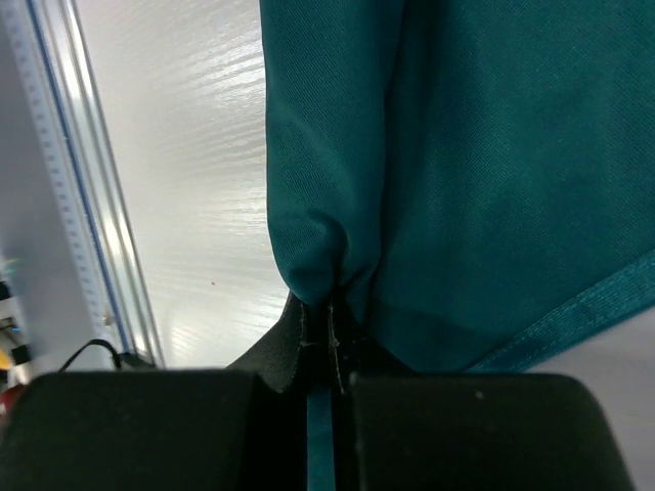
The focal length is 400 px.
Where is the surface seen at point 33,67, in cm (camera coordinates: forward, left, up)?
(30.4, 22.5, 13.8)

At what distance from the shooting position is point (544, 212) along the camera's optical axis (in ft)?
0.332

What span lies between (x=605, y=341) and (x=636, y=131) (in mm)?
50

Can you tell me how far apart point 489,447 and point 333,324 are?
84mm

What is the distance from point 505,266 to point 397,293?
37 mm

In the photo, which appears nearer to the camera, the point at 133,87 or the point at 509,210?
the point at 509,210

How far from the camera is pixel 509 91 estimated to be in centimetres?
10.0

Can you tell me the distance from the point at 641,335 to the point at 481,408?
3.43 inches

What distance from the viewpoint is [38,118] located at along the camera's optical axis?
1.077 ft

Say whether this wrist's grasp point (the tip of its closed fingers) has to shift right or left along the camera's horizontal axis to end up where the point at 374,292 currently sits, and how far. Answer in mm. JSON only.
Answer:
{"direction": "right", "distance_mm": 19}

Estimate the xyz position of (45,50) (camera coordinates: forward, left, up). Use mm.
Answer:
(285, 202, 141)

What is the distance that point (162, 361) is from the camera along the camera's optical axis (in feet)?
0.978

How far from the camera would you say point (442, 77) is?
4.33 inches

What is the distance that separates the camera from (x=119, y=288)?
1.034 ft

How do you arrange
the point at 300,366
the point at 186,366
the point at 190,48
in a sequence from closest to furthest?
the point at 300,366
the point at 190,48
the point at 186,366

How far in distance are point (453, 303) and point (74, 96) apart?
0.289m

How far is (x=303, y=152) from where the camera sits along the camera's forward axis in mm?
118

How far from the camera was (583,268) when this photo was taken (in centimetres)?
9.9

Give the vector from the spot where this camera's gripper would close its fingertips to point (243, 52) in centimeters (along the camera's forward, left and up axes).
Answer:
(0.8, 3.1, 9.7)

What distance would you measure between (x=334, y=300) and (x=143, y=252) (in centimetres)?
18.7

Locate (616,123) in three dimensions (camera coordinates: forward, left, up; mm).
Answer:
(87, -64, 27)

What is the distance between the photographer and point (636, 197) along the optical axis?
89mm

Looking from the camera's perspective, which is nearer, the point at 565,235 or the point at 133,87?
the point at 565,235

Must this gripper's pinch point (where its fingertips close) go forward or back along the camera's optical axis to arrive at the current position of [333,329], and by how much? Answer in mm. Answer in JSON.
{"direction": "back", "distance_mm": 40}

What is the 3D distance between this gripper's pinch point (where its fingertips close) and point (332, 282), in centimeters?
2.2

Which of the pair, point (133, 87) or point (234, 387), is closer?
point (234, 387)

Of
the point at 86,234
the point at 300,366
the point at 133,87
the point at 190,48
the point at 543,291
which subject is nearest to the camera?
the point at 300,366
